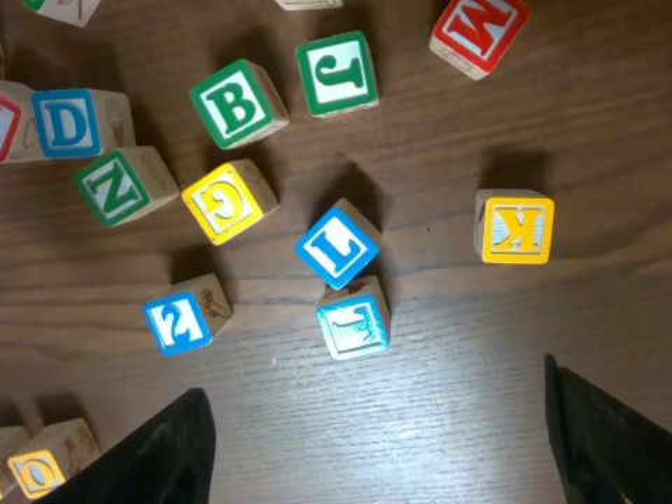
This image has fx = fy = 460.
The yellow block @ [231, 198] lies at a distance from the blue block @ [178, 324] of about 2.9 inches.
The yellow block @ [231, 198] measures 1.5 inches across.
